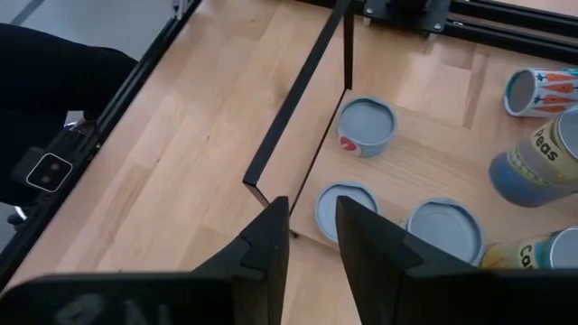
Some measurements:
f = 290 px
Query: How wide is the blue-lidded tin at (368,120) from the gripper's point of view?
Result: 6.3 cm
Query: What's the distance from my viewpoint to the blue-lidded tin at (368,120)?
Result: 33.1 cm
